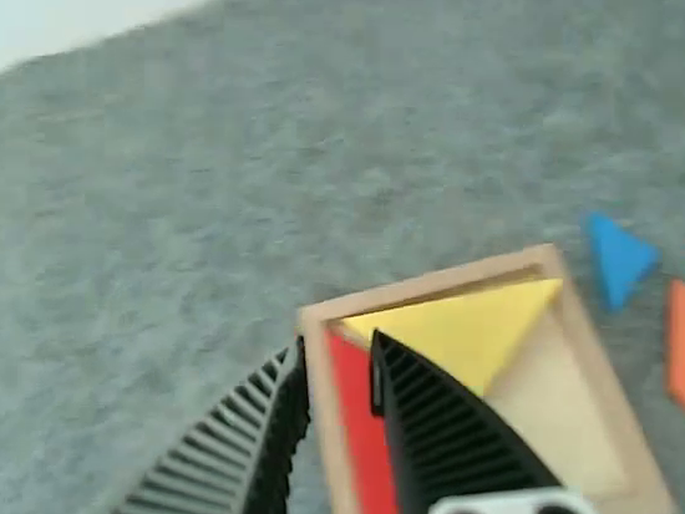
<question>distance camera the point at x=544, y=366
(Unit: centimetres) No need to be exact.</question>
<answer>22 cm</answer>
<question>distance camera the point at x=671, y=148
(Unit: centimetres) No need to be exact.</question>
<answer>25 cm</answer>
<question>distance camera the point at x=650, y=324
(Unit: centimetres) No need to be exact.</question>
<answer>22 cm</answer>
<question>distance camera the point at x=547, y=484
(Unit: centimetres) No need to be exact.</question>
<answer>8 cm</answer>
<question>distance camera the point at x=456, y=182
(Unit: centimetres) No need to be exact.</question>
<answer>26 cm</answer>
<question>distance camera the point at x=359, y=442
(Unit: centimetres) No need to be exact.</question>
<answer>21 cm</answer>
